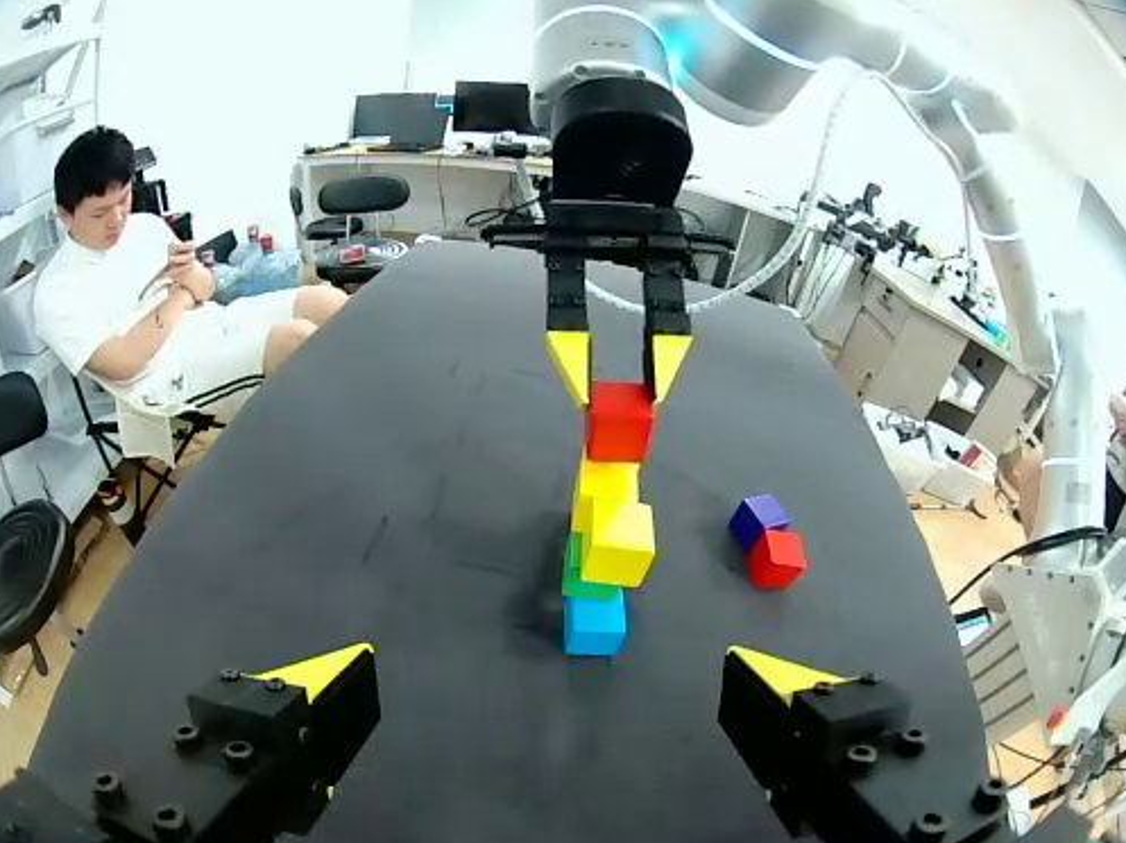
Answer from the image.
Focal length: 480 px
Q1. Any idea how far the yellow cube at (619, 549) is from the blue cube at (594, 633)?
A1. 6.1 cm.

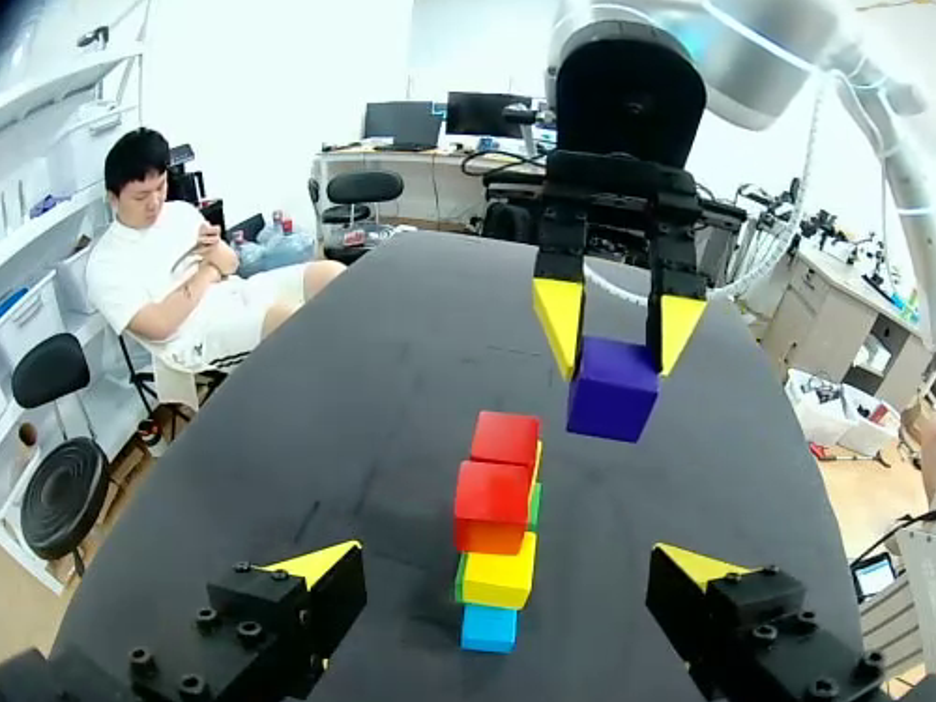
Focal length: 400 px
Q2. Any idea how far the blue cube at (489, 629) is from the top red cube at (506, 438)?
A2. 11.1 cm.

